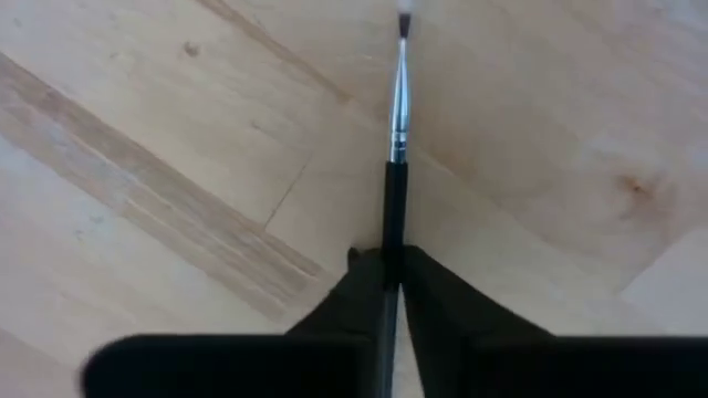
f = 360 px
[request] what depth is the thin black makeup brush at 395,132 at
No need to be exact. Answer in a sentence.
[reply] In this image, the depth of the thin black makeup brush at 395,132 is roughly 9 centimeters.
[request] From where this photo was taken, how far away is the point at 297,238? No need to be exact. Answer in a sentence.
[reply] From where the picture was taken, the point at 297,238 is about 10 centimeters away.
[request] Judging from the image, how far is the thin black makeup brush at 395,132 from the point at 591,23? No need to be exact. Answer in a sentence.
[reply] The real-world distance between the thin black makeup brush at 395,132 and the point at 591,23 is approximately 5 centimeters.
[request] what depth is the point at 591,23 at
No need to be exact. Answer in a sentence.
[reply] The camera sees the point at 591,23 at a depth of 8 centimeters.
